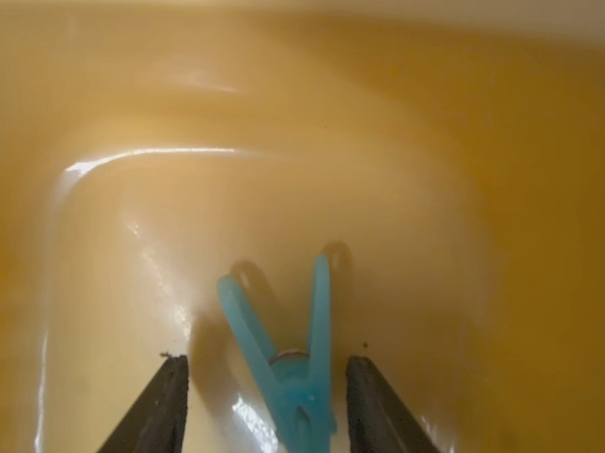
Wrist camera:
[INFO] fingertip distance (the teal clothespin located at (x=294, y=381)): 0.3 in
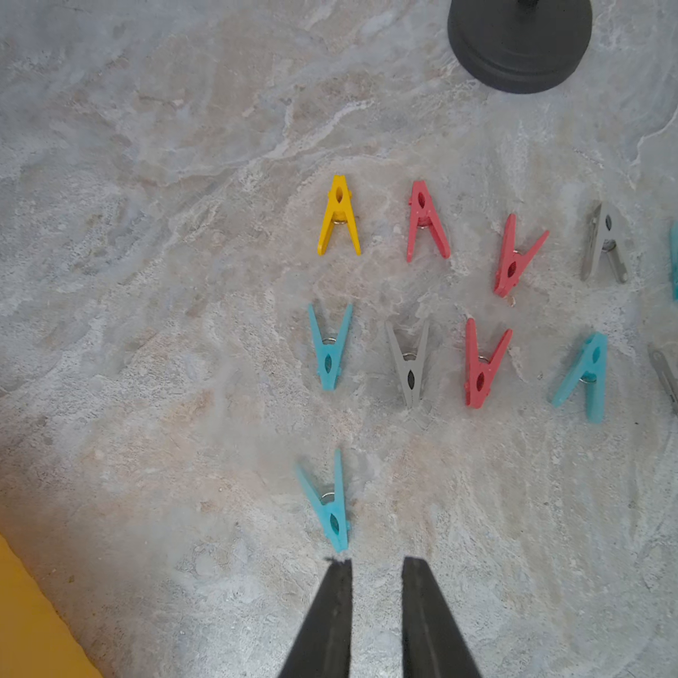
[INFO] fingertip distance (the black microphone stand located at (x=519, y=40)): 14.0 in
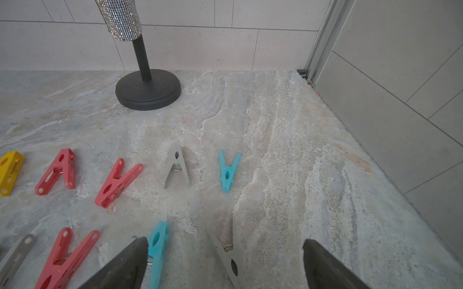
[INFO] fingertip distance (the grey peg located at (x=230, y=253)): 2.2 in
